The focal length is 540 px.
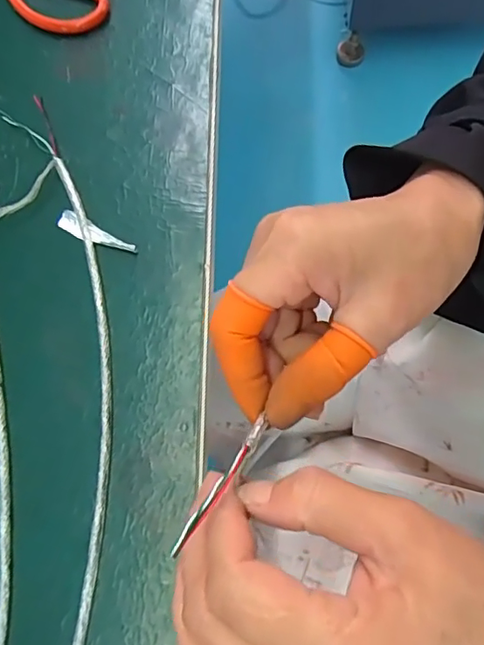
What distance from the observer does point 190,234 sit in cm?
28.3

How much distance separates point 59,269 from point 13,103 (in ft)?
0.346

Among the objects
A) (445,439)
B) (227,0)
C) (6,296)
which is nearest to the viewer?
(6,296)

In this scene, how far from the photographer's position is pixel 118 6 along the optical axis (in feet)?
1.046

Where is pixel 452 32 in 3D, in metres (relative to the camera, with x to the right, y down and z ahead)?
(0.433, -0.595, 1.064)

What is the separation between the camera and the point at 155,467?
10.15 inches

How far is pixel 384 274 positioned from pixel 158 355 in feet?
0.409

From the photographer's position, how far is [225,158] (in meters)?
1.239

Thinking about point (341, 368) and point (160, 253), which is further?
point (160, 253)

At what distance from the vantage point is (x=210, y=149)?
297mm

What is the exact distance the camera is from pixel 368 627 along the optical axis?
152 mm

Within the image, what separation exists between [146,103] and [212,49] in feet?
0.170

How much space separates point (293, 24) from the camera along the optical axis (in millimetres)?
1222

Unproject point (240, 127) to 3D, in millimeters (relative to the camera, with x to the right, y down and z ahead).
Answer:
(-3, -463, 1257)

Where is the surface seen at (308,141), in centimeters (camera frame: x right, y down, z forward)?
(16.1, -43.6, 126.9)

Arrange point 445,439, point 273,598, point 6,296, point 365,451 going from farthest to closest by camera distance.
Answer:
point 365,451 > point 445,439 > point 6,296 > point 273,598

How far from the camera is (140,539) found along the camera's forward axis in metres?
0.251

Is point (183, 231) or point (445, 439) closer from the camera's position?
point (183, 231)

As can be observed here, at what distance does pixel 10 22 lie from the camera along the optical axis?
0.317 metres

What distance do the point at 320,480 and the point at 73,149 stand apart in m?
0.221

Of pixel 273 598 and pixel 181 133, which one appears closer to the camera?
pixel 273 598

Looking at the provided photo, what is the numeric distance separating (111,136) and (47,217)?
0.190 ft

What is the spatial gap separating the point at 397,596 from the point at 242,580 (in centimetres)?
4.6
